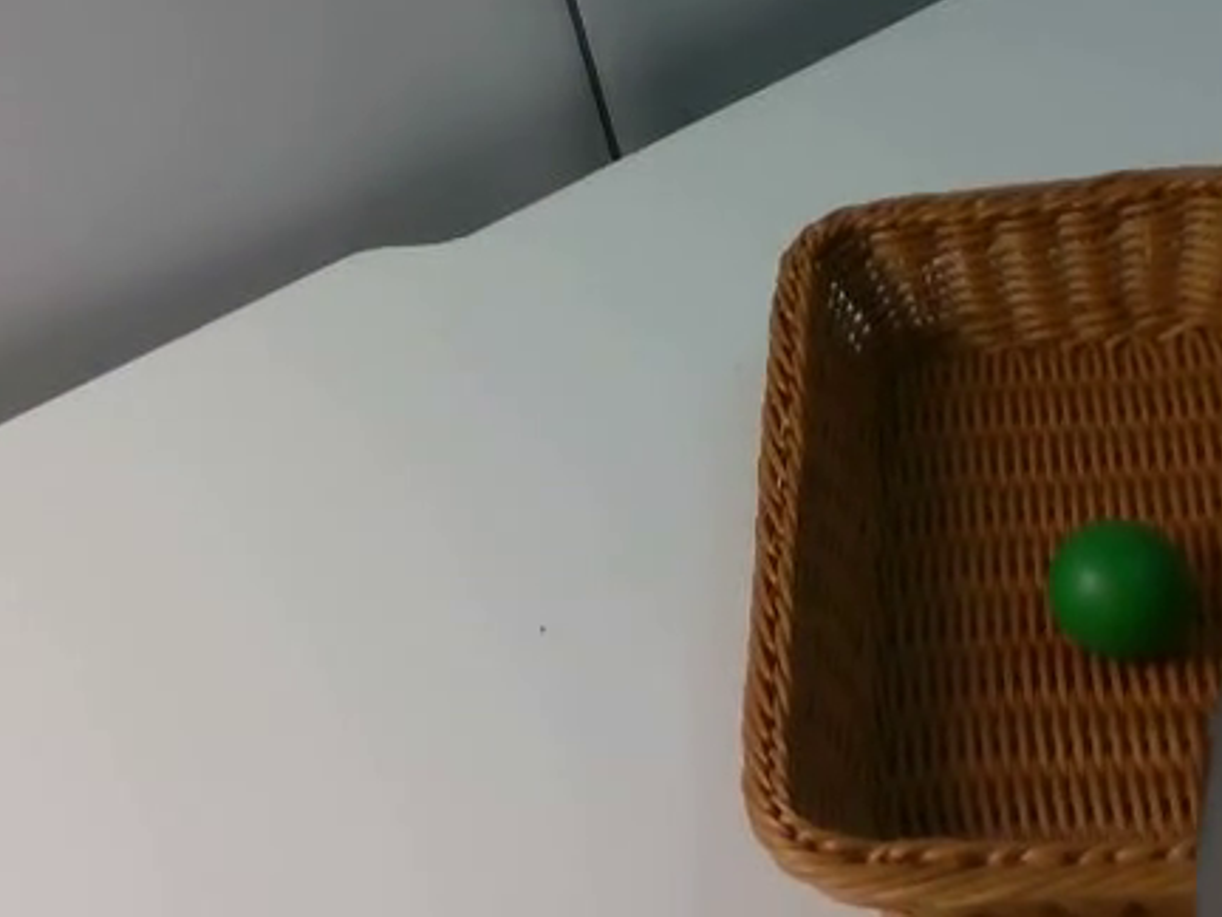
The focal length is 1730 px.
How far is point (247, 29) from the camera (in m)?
0.786
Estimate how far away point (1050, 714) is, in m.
0.539
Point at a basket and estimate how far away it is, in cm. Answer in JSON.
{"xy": [767, 491], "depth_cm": 57.1}
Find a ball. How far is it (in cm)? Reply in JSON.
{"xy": [1118, 587], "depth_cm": 53.3}
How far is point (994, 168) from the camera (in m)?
0.783
